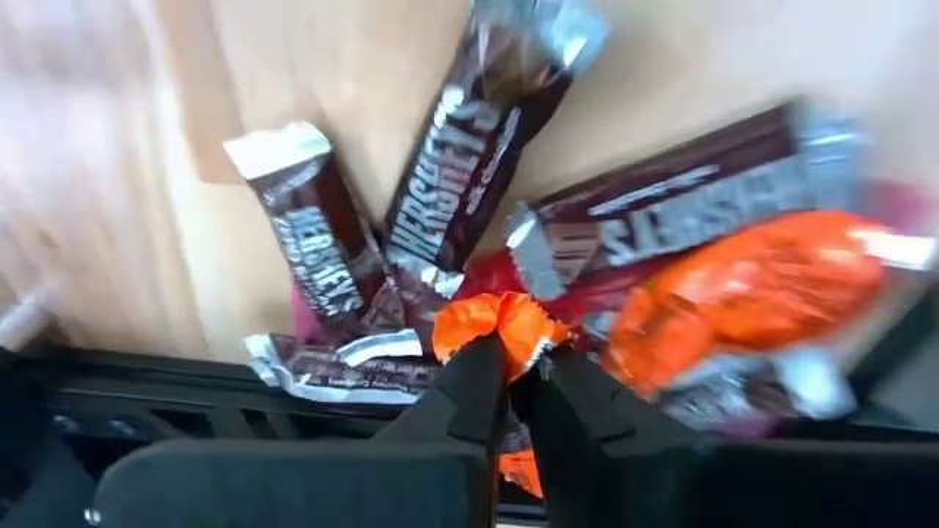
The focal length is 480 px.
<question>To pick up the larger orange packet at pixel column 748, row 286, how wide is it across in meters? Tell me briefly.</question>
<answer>About 0.031 m across.</answer>
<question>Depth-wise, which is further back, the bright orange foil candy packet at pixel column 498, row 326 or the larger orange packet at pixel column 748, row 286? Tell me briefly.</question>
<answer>The larger orange packet.</answer>
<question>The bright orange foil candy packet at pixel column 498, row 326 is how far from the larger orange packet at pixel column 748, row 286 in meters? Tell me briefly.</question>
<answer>That's roughly 0.070 m.</answer>
